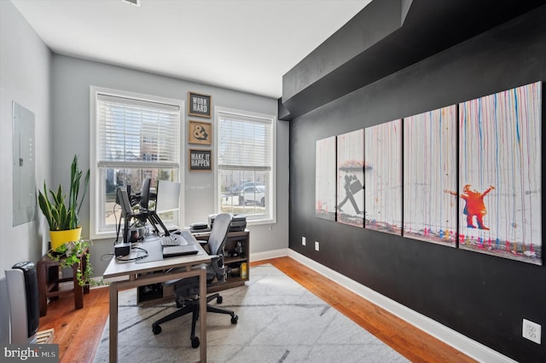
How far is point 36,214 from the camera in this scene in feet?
7.63

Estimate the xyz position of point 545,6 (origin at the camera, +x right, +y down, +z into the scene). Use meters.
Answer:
(1.62, -1.04, 1.39)

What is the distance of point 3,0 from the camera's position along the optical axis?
71.0 inches

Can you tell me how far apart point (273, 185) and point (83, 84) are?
2.85m

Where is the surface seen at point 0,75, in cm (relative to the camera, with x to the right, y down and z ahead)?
(-204, -80, 175)

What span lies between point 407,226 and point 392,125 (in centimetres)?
98

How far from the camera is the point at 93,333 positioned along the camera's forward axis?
79.7 inches

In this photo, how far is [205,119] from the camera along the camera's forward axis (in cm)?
345

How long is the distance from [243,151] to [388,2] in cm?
261

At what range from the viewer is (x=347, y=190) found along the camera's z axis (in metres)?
2.85

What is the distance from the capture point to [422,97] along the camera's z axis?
81.6 inches

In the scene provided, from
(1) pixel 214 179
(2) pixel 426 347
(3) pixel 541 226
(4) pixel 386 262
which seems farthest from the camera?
(1) pixel 214 179

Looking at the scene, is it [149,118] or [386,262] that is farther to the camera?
[149,118]

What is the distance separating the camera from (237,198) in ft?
12.5

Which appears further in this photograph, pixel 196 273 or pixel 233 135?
pixel 233 135

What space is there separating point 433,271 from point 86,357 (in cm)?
283

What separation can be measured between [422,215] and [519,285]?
710 millimetres

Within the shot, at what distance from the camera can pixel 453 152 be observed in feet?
5.97

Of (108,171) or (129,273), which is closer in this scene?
(129,273)

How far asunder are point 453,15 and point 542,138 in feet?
3.07

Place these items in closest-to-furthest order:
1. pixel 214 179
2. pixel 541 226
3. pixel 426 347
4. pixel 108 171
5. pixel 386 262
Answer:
pixel 541 226, pixel 426 347, pixel 386 262, pixel 108 171, pixel 214 179

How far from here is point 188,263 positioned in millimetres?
1678

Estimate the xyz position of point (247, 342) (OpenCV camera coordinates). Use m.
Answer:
(-0.21, 1.32, 1.90)
